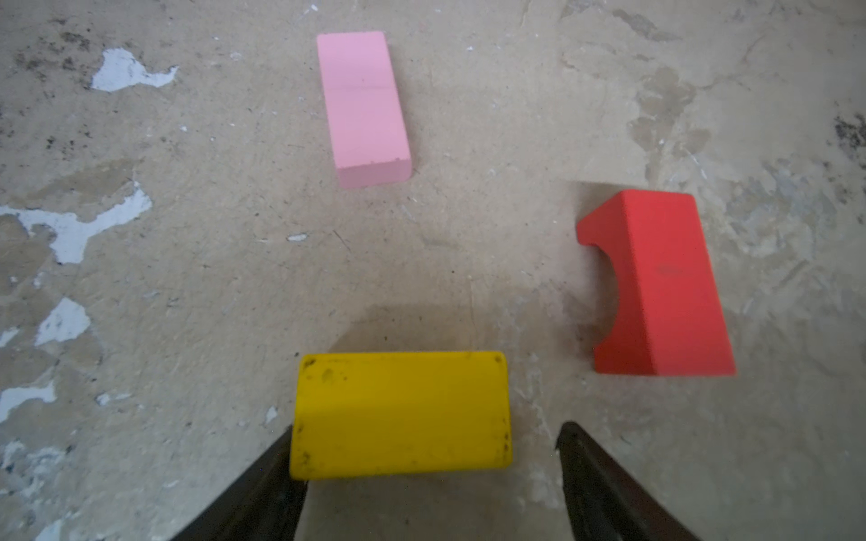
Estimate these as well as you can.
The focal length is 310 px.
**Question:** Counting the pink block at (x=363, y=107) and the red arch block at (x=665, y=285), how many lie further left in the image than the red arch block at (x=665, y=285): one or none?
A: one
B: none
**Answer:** A: one

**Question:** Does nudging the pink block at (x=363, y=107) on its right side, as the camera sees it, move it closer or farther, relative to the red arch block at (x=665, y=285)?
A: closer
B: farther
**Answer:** B: farther

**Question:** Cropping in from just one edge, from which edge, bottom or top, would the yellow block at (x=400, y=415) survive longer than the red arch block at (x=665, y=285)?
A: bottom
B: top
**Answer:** B: top

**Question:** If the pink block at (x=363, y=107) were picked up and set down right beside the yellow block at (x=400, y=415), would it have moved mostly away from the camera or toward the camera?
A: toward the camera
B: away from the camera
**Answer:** A: toward the camera

